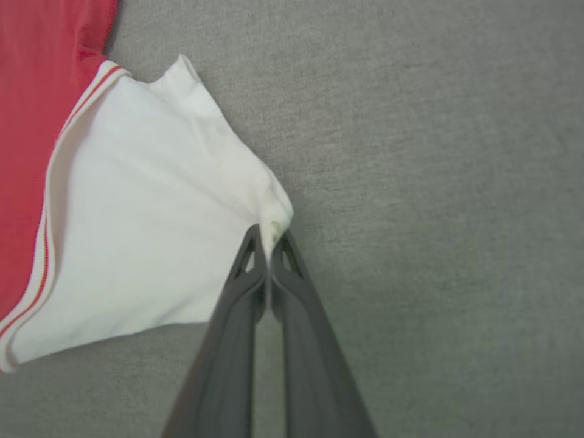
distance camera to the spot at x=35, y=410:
0.14 m.
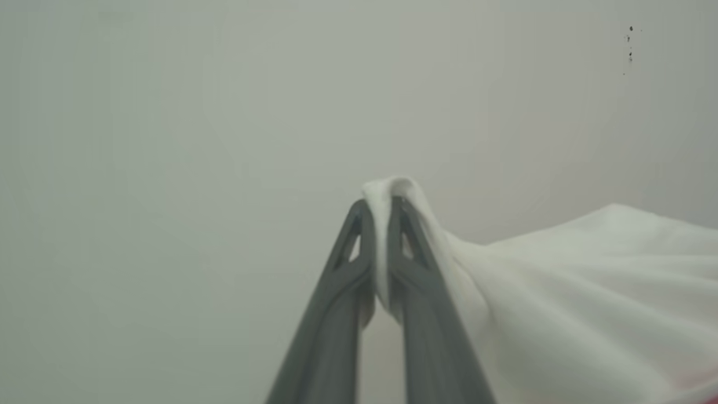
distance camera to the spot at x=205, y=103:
0.38 m.
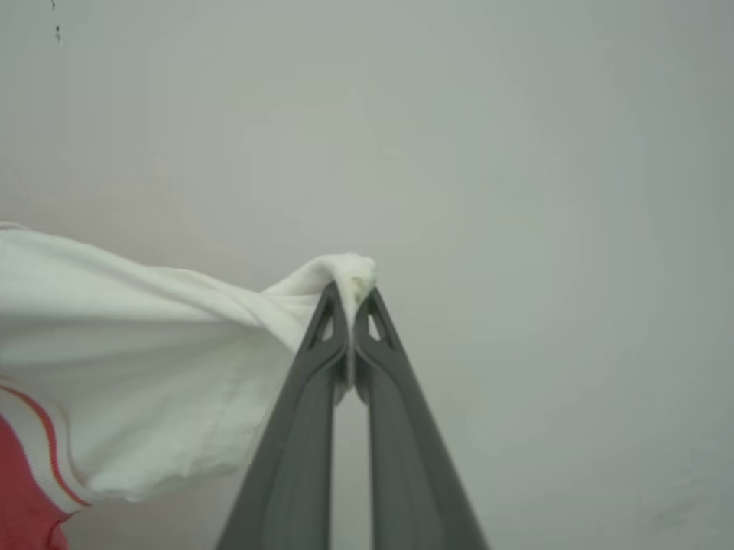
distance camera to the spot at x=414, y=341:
0.33 m.
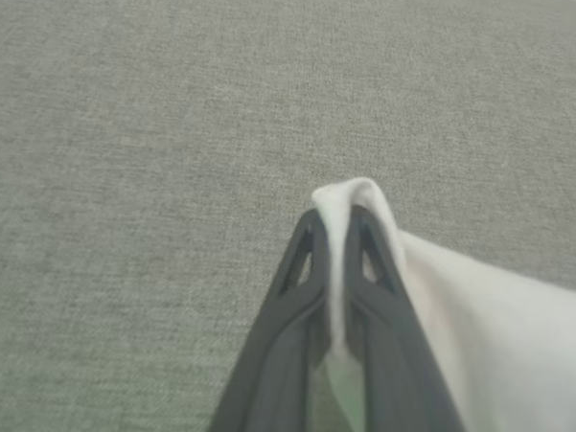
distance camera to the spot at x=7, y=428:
0.11 m.
